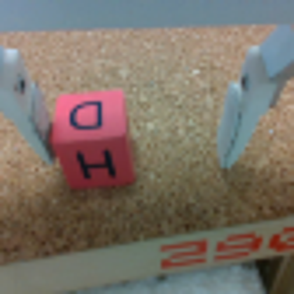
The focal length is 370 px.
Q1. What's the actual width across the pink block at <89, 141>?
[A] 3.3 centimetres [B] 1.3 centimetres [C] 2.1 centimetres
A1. A

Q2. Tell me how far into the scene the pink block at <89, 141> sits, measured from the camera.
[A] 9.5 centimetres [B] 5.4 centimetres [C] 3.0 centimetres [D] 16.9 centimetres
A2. D

